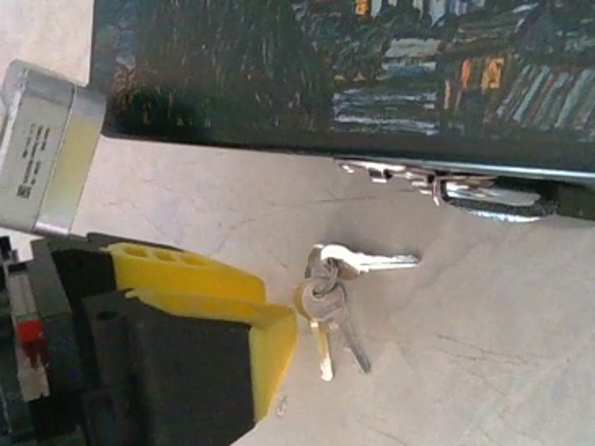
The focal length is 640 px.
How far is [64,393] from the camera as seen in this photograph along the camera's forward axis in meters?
0.168

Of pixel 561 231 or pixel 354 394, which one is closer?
pixel 561 231

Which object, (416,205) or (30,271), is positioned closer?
(30,271)

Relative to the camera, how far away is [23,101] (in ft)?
0.509

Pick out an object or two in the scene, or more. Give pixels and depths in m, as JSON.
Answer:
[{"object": "padlock", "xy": [476, 196], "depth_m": 0.139}, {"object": "box", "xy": [476, 5], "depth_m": 0.103}]

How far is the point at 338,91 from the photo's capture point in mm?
125

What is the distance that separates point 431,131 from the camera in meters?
0.109

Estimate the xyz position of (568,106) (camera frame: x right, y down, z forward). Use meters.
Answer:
(0.037, -0.016, 0.092)

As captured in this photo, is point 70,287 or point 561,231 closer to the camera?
point 561,231

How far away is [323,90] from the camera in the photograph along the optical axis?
128mm

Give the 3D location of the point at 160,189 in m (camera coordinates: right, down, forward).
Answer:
(-0.074, -0.018, 0.342)

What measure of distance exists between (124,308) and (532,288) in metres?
0.117

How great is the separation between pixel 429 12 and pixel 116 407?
134 millimetres

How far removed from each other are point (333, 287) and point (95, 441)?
107 mm

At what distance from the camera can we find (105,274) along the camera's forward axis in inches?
8.59

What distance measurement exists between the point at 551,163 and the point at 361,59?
42mm

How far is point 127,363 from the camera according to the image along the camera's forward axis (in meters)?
0.179

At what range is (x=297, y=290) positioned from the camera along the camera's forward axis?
10.24 inches
